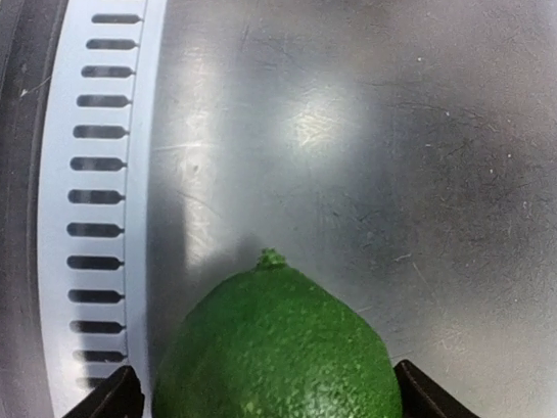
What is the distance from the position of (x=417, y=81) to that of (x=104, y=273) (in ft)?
0.478

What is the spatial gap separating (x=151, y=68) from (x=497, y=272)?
183 mm

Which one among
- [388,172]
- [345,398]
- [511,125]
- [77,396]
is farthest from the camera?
[511,125]

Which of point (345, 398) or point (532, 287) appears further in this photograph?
point (532, 287)

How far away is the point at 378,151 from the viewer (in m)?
0.133

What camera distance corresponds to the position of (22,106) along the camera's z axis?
9.2 cm

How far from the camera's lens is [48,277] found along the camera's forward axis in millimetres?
95

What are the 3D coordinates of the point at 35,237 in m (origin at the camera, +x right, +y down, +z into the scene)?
(-0.078, 0.010, 0.094)

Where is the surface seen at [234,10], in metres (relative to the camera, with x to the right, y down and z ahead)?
(-0.016, -0.074, 0.115)

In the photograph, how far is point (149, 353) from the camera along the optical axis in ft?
0.344

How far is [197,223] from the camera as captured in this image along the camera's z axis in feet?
0.364

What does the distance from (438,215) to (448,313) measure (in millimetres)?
46

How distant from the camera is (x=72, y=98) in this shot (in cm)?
9.7

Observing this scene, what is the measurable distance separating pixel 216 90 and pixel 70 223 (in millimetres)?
66

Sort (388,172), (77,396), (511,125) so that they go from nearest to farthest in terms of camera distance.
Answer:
(77,396) < (388,172) < (511,125)

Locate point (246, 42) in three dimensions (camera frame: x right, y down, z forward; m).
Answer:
(-0.011, -0.060, 0.117)

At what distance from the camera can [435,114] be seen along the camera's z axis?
0.471 ft

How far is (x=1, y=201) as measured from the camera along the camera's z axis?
0.295ft

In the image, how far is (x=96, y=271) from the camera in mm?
100

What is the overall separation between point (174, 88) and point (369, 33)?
3.36 inches

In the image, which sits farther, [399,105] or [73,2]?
[399,105]

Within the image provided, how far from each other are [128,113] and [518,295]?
0.696ft

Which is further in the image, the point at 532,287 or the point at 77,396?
the point at 532,287
